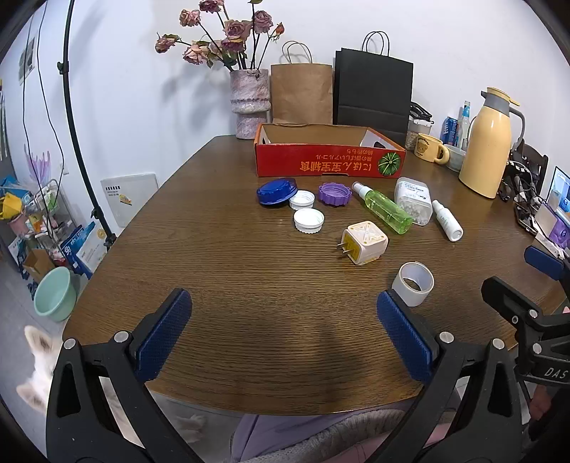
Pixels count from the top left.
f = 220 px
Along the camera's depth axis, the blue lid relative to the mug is closer.
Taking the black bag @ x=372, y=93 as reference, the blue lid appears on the left side in the photo.
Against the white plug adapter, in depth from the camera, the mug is farther.
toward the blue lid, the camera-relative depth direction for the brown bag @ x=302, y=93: closer
